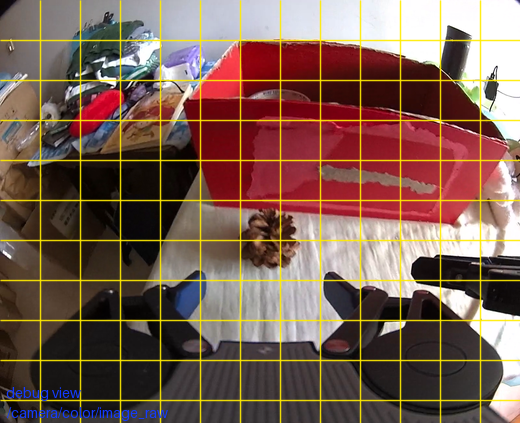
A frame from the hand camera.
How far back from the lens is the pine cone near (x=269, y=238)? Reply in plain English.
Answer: It's roughly 19.9 cm from the lens.
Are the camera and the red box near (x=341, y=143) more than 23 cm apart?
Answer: no
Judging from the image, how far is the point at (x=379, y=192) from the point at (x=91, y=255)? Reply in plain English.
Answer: My estimate is 139.6 cm.
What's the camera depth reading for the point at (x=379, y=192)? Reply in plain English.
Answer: Maybe 21.2 cm.
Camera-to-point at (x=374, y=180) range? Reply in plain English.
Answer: Approximately 20.0 cm.
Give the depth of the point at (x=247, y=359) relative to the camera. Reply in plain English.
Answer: Looks like 5.5 cm.
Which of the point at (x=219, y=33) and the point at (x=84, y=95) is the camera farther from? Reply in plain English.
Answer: I'd go with the point at (x=219, y=33).
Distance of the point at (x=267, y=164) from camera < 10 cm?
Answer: no
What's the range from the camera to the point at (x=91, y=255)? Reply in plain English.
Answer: I'd estimate 106.3 cm.
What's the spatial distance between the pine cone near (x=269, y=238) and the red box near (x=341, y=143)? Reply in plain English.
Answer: I'd say 9.6 cm.
